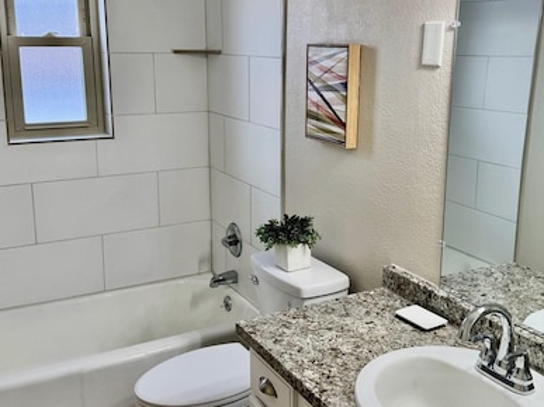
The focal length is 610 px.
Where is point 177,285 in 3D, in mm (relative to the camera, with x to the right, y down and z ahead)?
(-512, 446, 3365)

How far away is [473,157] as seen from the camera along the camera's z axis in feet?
5.37

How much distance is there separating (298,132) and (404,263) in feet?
2.39

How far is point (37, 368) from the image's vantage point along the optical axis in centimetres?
251

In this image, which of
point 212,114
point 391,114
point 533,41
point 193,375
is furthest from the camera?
point 212,114

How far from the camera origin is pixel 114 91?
300 cm

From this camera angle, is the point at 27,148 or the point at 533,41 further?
the point at 27,148

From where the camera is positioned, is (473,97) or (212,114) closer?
(473,97)

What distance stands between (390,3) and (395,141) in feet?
1.39

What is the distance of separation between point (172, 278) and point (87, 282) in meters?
0.45

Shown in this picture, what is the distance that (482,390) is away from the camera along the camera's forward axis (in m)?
1.42

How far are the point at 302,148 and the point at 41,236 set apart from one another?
1.45 meters

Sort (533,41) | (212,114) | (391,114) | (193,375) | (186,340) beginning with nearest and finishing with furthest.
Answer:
(533,41) → (391,114) → (193,375) → (186,340) → (212,114)

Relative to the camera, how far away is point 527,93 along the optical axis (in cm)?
147

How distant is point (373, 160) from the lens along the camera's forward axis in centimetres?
201

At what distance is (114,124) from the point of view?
3.04m

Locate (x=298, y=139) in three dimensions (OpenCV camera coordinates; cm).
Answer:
(11, -25, 240)

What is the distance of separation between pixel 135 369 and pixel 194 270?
93cm

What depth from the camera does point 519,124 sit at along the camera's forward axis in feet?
4.93

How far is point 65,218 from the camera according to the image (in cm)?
305

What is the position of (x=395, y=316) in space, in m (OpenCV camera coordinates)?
(0.35, 0.32, 1.76)

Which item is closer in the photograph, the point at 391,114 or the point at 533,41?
the point at 533,41

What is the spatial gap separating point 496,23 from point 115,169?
2.11 meters
